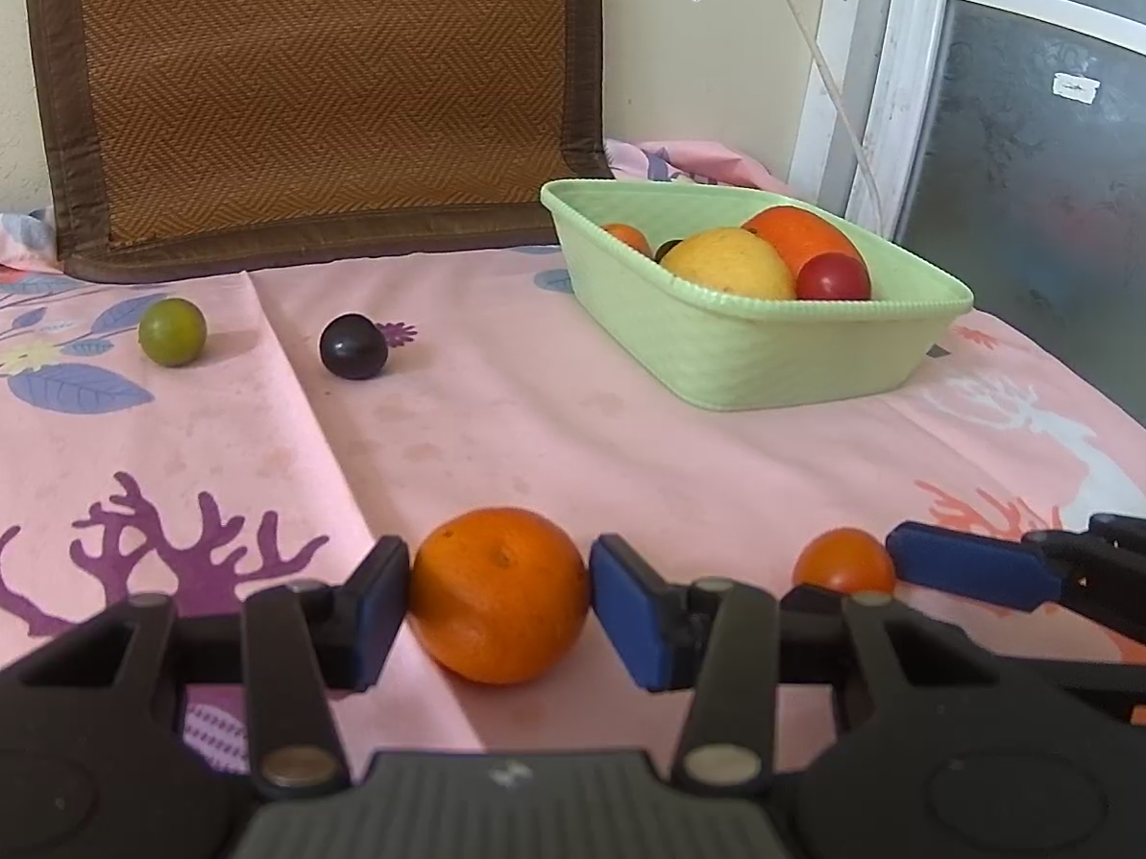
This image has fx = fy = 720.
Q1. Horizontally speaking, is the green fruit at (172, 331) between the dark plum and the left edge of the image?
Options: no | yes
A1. yes

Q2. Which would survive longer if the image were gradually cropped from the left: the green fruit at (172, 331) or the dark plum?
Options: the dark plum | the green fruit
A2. the dark plum

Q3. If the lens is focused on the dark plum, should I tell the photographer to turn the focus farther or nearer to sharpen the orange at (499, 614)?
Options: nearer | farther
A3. nearer

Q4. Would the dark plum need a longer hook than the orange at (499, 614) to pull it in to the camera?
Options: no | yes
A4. yes

